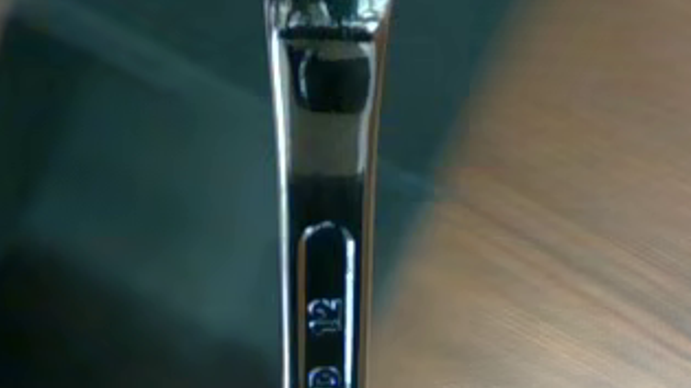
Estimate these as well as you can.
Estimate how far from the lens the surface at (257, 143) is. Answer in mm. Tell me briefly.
359 mm or so.

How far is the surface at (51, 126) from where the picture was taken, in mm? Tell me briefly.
Looks like 370 mm.

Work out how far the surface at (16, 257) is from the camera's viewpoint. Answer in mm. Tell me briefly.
392 mm from the camera.

